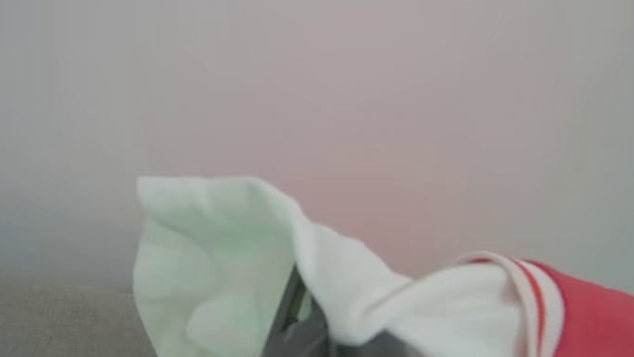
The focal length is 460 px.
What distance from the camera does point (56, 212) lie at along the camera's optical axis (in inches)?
14.68

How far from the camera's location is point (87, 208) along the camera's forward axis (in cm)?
37.5

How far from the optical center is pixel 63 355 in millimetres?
280

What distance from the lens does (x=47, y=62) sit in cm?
31.3

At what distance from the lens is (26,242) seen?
1.259 feet

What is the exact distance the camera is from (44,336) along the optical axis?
11.20 inches

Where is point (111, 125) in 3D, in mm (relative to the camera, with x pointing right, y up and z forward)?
(-150, 38, 342)

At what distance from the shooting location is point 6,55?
0.307m

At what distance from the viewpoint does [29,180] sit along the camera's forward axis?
0.355 meters

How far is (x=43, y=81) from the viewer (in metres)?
0.318
